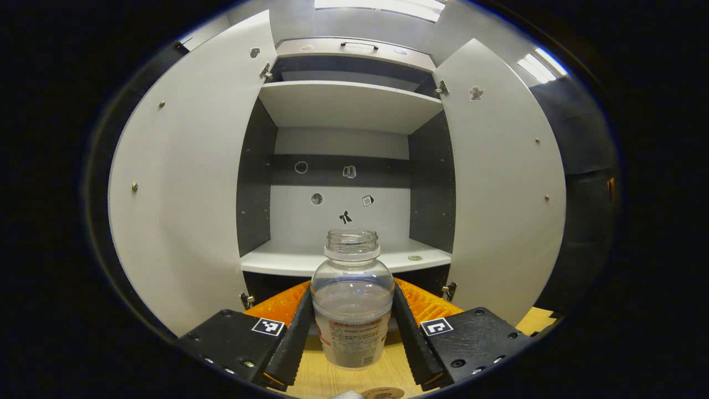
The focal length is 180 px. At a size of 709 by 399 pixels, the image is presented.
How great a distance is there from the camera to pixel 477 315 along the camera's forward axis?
0.062 m

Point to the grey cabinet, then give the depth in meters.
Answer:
(349,105), 0.416 meters

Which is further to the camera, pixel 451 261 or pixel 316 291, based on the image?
pixel 451 261

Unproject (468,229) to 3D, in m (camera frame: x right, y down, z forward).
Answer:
(0.229, 0.064, 0.320)

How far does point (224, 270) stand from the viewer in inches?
8.25

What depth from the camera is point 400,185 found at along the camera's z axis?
617 millimetres

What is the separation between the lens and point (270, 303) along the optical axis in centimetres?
9.4

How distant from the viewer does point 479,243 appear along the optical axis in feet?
0.919

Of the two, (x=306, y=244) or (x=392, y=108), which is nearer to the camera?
(x=392, y=108)

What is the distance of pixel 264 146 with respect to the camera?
1.407 ft

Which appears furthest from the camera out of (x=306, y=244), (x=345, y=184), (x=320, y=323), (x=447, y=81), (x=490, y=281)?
(x=345, y=184)

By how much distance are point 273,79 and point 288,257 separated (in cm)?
51.7

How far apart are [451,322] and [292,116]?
1.942 ft

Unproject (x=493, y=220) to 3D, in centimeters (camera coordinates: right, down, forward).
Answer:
(24.2, 3.6, 25.3)

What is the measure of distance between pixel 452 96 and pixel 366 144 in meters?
0.345

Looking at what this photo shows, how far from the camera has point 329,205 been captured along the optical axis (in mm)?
569

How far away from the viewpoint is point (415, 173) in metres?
0.583

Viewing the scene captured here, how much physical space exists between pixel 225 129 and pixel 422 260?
18.72 inches
